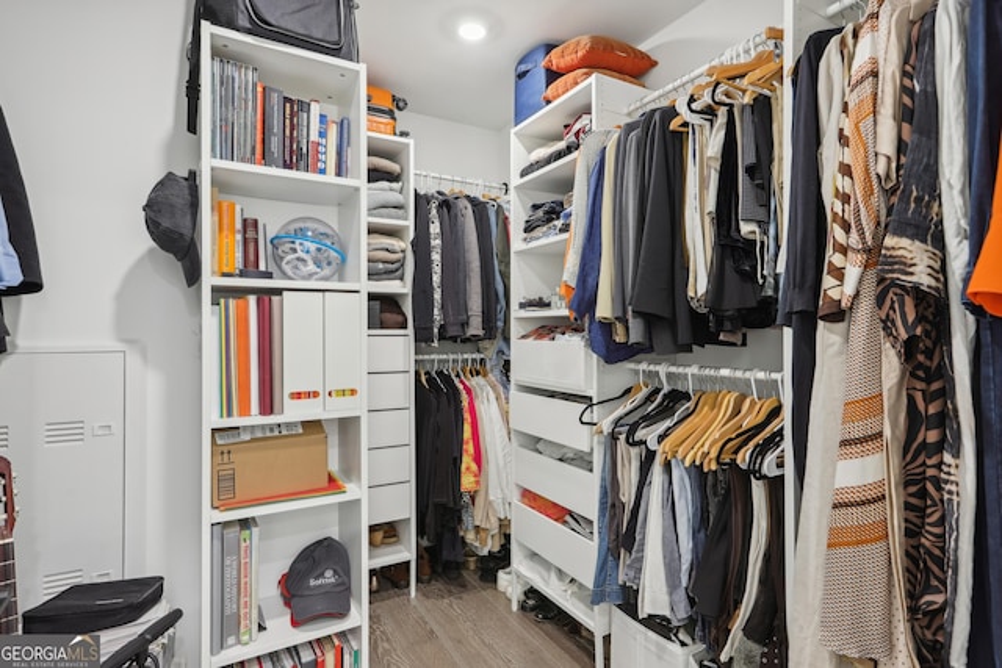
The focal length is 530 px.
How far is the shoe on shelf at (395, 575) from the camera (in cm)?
260.0
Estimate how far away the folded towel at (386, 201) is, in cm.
246.9
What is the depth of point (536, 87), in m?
2.425
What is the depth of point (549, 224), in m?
2.268
